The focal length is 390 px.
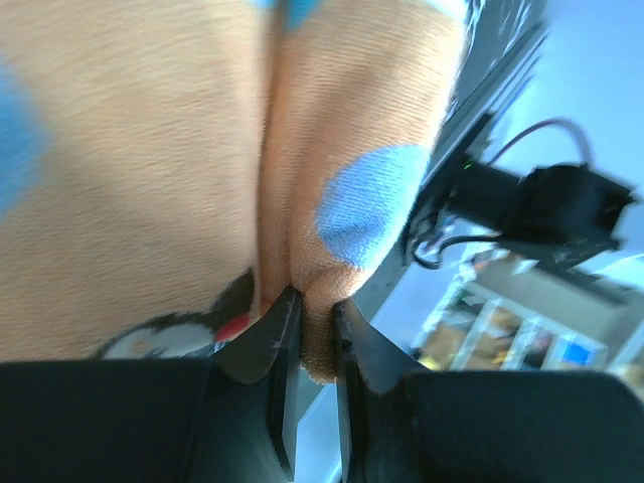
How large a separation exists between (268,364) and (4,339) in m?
0.075

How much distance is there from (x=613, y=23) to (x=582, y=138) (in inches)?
6.39

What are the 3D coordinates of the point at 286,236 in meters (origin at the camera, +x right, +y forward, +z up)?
(-0.013, 0.137, 0.003)

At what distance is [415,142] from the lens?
124 mm

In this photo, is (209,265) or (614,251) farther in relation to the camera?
(614,251)

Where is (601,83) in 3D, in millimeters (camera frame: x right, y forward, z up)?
(391, 545, 228)

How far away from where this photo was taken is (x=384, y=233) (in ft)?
0.419

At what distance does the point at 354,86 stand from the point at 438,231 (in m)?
0.335

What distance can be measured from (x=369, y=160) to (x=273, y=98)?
41 millimetres

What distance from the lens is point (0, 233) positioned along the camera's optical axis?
8.8 cm

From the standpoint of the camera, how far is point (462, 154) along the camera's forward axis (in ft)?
1.331

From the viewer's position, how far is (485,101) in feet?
1.390

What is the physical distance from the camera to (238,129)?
0.127 m

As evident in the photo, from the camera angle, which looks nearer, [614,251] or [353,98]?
[353,98]

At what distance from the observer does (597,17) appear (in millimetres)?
501

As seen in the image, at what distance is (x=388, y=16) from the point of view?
0.114 m

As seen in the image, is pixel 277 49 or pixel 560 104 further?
pixel 560 104

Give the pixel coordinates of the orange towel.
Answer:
[152, 151]
